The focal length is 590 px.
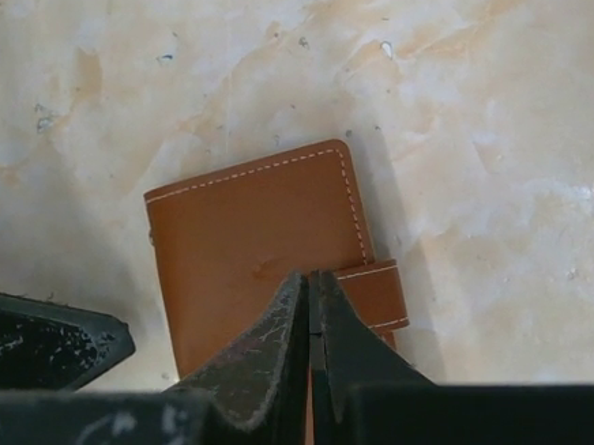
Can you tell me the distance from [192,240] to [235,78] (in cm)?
6.1

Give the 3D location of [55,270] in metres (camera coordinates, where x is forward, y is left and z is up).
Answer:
(0.238, 0.095, -0.019)

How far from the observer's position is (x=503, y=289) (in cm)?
19.0

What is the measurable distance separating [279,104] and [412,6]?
2.26 inches

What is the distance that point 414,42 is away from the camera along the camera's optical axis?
19.8 cm

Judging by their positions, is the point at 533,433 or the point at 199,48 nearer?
the point at 533,433

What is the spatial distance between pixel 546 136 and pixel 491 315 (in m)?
0.06

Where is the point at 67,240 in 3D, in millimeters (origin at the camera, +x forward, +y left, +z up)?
(236, 90, -7)

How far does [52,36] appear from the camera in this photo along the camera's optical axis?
0.24m

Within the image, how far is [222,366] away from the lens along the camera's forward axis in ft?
0.29

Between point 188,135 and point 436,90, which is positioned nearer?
point 436,90

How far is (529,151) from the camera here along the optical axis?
0.19m

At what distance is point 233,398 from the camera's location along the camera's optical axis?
0.07 m

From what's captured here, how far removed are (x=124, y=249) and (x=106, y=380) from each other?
0.166ft

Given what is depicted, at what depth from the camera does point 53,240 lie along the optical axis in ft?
0.78

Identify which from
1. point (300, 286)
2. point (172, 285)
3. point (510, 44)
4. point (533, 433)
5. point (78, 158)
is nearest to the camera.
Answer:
point (533, 433)

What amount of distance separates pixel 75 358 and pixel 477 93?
0.515 feet

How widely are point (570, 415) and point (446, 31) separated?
0.599 feet

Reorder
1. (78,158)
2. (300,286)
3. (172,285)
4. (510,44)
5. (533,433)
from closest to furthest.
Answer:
(533,433), (300,286), (510,44), (172,285), (78,158)

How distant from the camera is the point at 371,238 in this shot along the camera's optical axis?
0.20 m

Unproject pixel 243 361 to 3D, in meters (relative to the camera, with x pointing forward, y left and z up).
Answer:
(0.090, 0.008, -0.021)

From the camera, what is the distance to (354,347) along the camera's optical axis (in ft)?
0.31
